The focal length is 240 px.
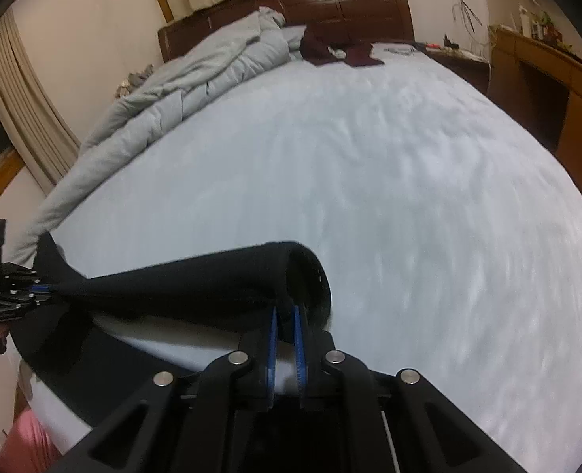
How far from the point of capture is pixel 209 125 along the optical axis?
0.68m

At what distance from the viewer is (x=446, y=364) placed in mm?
140

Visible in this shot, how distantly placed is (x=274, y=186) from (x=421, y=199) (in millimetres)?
204

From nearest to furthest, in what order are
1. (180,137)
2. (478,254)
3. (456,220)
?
(478,254) < (456,220) < (180,137)

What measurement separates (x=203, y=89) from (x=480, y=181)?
0.97 meters

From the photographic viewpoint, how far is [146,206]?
454 millimetres

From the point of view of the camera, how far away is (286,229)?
0.28m

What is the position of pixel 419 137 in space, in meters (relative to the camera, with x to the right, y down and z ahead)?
(0.213, -0.166, 0.340)

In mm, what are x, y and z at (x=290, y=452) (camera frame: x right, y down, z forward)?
(1, 156, 124)

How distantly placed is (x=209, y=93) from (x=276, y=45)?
1.332ft

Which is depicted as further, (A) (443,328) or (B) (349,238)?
(B) (349,238)

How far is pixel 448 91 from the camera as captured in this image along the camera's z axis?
473 mm

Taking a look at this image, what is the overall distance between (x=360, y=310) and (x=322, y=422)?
0.10m

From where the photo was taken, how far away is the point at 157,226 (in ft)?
1.27

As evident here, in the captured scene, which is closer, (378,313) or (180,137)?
(378,313)

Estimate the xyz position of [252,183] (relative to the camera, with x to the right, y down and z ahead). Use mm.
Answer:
(-62, -85, 379)

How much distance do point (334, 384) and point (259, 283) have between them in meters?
0.08

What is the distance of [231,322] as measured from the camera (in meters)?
0.15

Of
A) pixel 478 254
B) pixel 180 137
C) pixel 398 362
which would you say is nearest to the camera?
pixel 398 362

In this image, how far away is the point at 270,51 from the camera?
2.863 ft

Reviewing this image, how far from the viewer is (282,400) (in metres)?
0.16

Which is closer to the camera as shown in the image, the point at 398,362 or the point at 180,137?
the point at 398,362

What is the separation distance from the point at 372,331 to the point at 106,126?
1.23m
